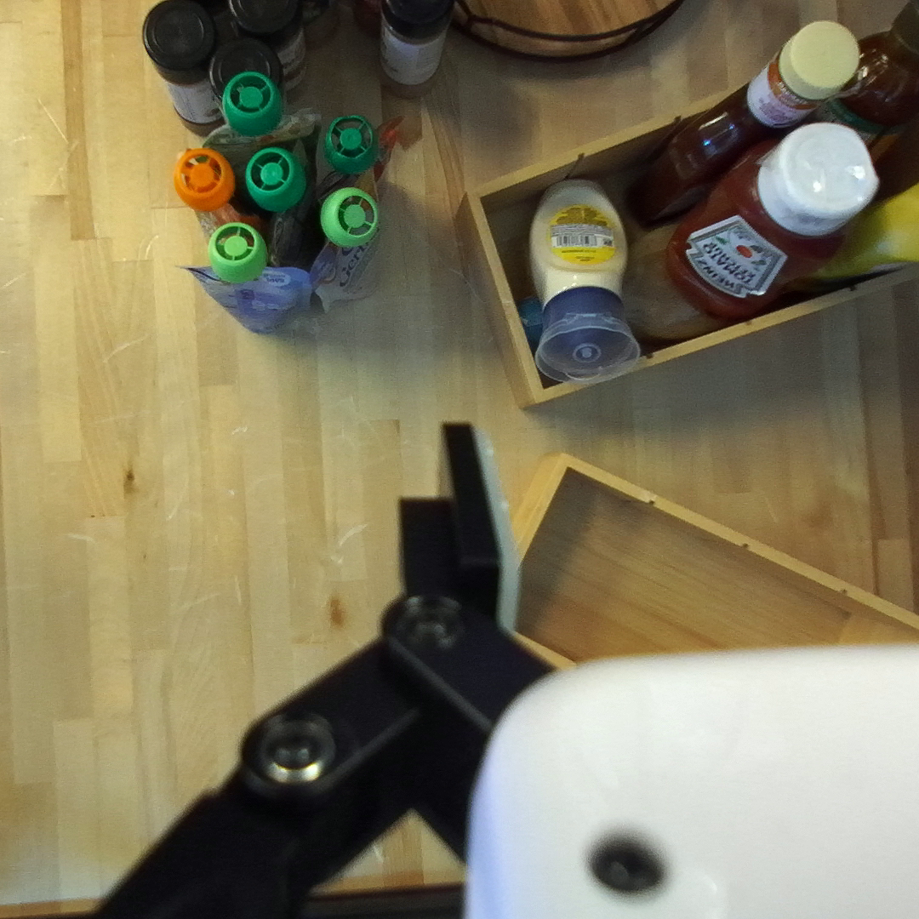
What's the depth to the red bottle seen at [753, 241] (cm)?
Its depth is about 49.7 centimeters.

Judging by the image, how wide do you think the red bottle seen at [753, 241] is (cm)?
Around 7.1 centimeters, I'd say.

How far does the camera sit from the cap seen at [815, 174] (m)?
The cap seen at [815, 174] sits about 0.443 meters away.

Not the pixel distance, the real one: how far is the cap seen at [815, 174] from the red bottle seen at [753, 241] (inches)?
About 2.3 inches apart.

